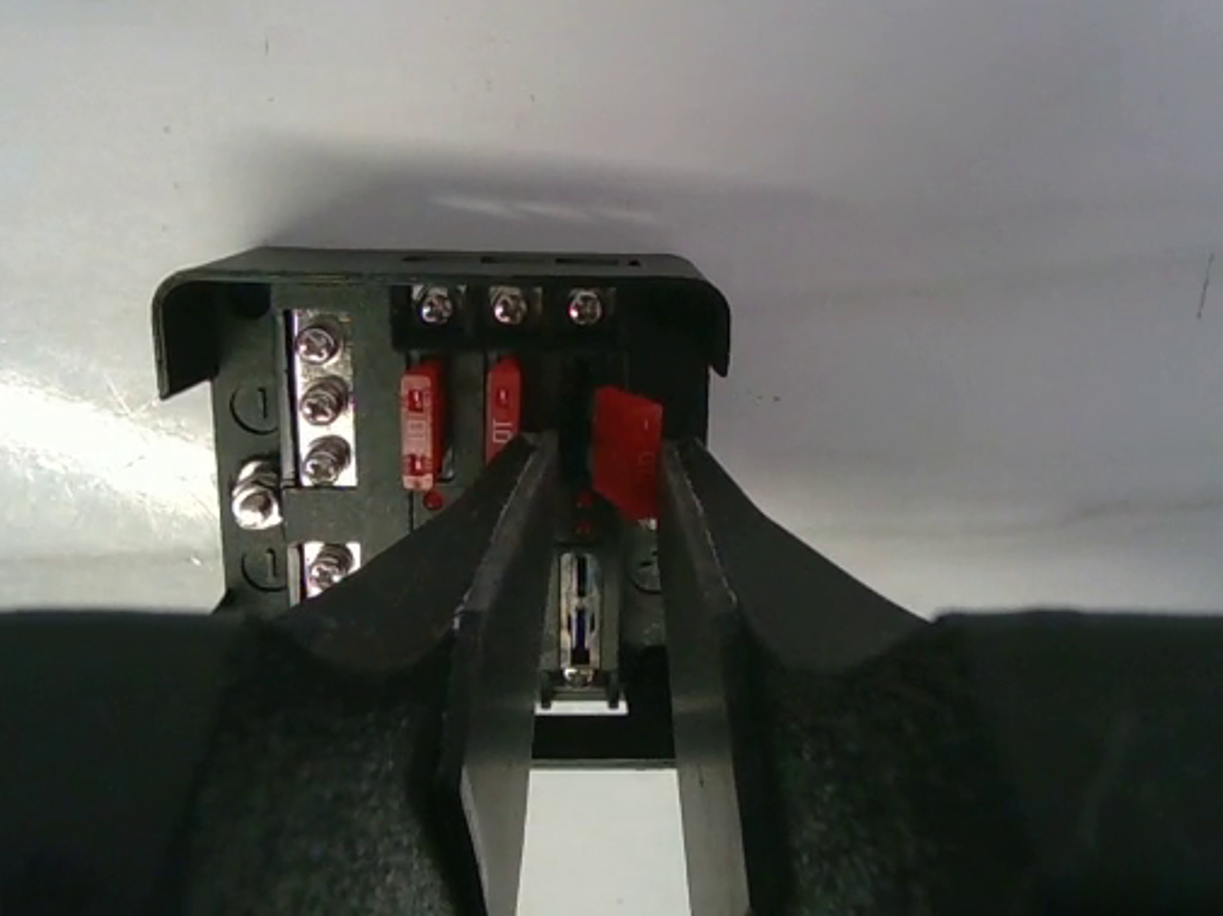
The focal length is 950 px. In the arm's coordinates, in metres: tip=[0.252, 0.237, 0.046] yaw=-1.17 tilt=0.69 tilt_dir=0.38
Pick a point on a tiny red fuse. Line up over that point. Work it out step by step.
Tiny red fuse: at (629, 421)
Spot straight below the gripper: (587, 452)
Error right in the image ≈ 0.007 m
Error up in the image ≈ 0.006 m
Image right, in the arm's axes = (cos(yaw), sin(yaw)) = (cos(-1.17), sin(-1.17)) = (0.390, -0.921)
Image up, in the arm's axes = (-sin(yaw), cos(yaw)) = (0.921, 0.390)
Move = error right × image right + error up × image up = 0.007 × (0.390, -0.921) + 0.006 × (0.921, 0.390) = (0.008, -0.004) m
Target = tip + move = (0.252, 0.237) + (0.008, -0.004) = (0.260, 0.233) m
Distance to move = √(0.008² + (-0.004)²) = 0.009 m
Lined up already (within 0.02 m)? 0.009 < 0.02, so yes
